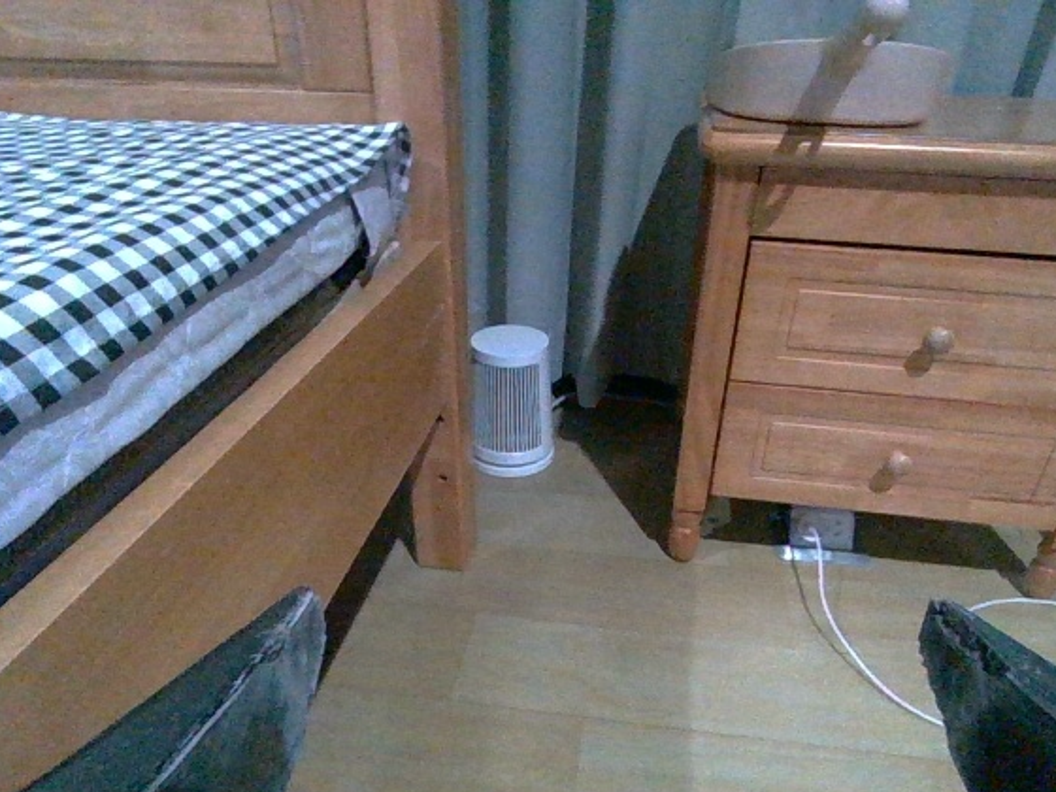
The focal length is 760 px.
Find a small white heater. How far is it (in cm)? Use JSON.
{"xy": [511, 396], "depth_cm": 98.6}
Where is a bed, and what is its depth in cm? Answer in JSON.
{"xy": [142, 227], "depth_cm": 33.5}
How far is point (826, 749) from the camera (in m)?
0.701
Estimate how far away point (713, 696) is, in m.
0.752
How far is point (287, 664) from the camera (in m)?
0.089
